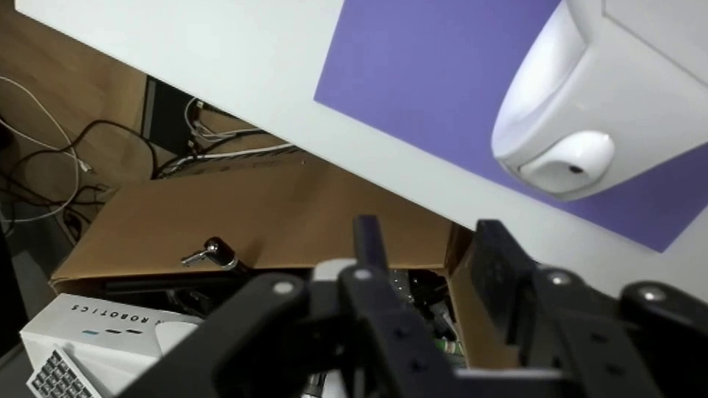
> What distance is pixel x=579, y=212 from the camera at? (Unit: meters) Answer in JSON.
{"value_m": 0.376}
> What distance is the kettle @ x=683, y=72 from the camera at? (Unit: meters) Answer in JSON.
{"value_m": 0.147}
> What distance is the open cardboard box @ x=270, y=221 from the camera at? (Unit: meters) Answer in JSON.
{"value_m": 0.918}
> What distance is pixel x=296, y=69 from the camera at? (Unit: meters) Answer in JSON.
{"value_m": 0.377}
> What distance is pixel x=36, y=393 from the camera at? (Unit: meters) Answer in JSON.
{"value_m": 0.992}
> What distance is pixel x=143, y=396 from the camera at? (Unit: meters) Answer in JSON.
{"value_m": 0.086}
